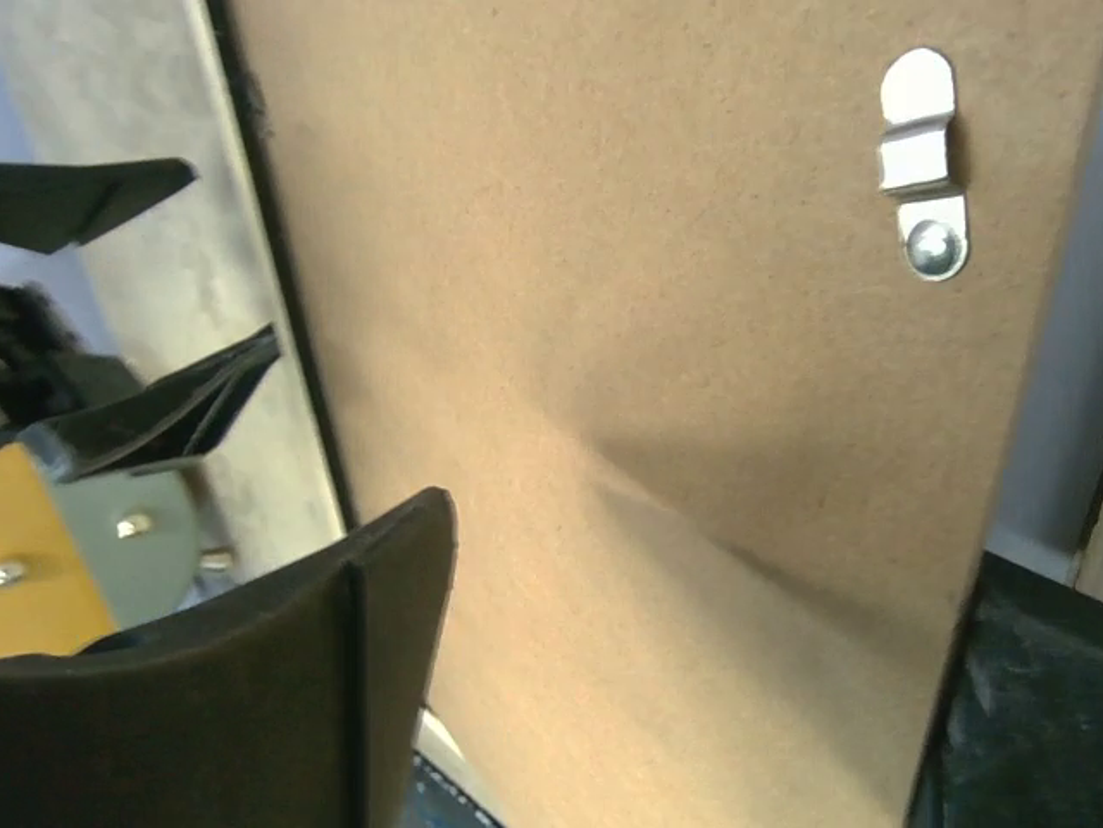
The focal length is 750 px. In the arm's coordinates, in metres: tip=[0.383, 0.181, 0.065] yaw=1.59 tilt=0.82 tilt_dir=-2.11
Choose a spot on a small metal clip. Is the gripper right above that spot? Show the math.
Small metal clip: at (916, 180)
Spot straight below the gripper: (650, 503)
Error right in the picture ≈ 0.050 m
Error up in the picture ≈ 0.069 m
Picture right, in the arm's axes = (cos(yaw), sin(yaw)) = (cos(1.59), sin(1.59)) = (-0.019, 1.000)
Picture up, in the arm's axes = (-sin(yaw), cos(yaw)) = (-1.000, -0.019)
Move = error right · picture right + error up · picture up = 0.050 · (-0.019, 1.000) + 0.069 · (-1.000, -0.019) = (-0.070, 0.049) m
Target = tip + move = (0.383, 0.181) + (-0.070, 0.049) = (0.313, 0.230) m
Distance to move = √((-0.070)² + 0.049²) = 0.085 m
Lined up (within 0.02 m)? 0.085 ≥ 0.02, so no
